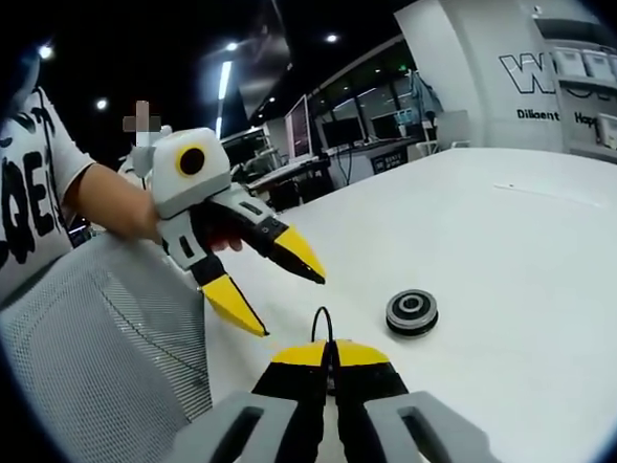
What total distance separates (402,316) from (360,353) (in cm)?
8.4

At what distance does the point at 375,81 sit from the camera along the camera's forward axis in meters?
3.217

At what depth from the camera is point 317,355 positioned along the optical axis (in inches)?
3.30

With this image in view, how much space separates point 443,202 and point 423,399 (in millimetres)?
397

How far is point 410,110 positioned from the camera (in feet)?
7.141

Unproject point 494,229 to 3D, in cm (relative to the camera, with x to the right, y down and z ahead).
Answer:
(25.2, -0.4, 22.3)

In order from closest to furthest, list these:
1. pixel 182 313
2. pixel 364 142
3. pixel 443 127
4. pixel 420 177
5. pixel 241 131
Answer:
1. pixel 182 313
2. pixel 420 177
3. pixel 443 127
4. pixel 364 142
5. pixel 241 131

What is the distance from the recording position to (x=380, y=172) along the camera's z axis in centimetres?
217.8

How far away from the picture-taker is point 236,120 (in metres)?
4.256

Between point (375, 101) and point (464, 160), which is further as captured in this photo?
point (375, 101)

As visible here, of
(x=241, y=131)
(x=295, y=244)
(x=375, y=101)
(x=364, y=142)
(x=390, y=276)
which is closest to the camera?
(x=295, y=244)

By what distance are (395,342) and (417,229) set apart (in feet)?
0.660

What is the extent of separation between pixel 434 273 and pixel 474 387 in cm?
13.6

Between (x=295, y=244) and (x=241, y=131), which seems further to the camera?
(x=241, y=131)

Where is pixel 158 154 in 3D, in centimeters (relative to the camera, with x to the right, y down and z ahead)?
(-11.9, -6.1, 13.8)

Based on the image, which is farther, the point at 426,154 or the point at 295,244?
the point at 426,154

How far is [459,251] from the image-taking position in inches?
8.62

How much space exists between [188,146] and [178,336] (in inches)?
8.59

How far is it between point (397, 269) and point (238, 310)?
183 millimetres

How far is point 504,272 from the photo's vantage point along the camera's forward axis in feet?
0.511

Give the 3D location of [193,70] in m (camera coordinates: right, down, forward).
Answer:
(-1.683, -2.278, 2.210)

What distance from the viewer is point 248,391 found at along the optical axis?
146 millimetres

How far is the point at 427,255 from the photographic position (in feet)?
0.789
